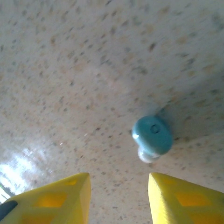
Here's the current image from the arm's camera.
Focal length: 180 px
please estimate depth for the speckled tabletop near column 60, row 70
Tell me briefly.

Estimated at 11.0 cm.

What's the camera's distance to the single earbud near column 152, row 136? Tell me briefly.

9.0 cm or so.

depth from camera for point column 102, row 195
Tell me briefly.

Close to 14.6 cm.

Give the depth of point column 105, row 53 relative to the camera. Answer in a sentence.

It's roughly 9.2 cm from the lens.

